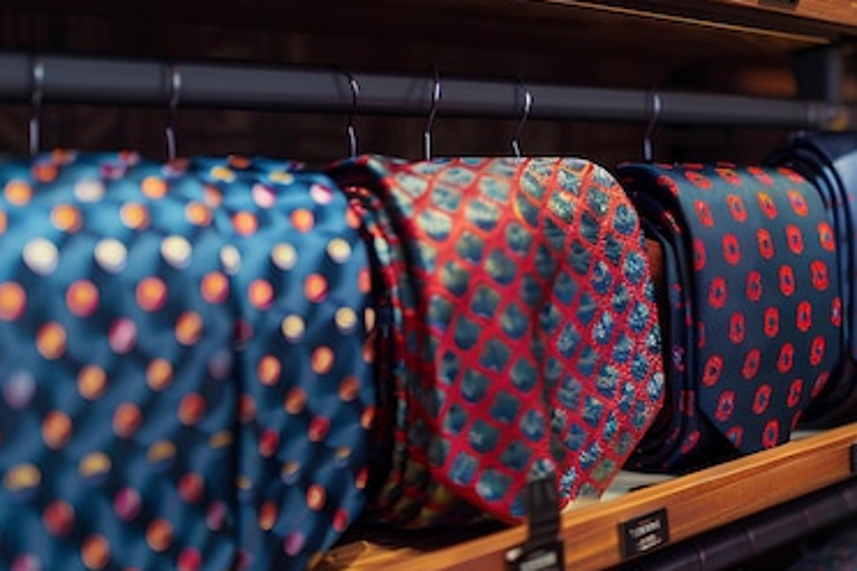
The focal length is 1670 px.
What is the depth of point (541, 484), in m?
0.687
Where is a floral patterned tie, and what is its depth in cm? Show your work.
Location: (507, 329)
Edges: (497, 158), (516, 518)
Size in pixels = sqrt((516 - 497)^2 + (518 - 158)^2) = 361 px
Physical size ≈ 14.5 cm
Distance from the camera = focal length * physical size / size in pixels = 1670 * 14.5 / 361 = 67.1 cm
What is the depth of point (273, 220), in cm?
61.2
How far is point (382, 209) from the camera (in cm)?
65.8
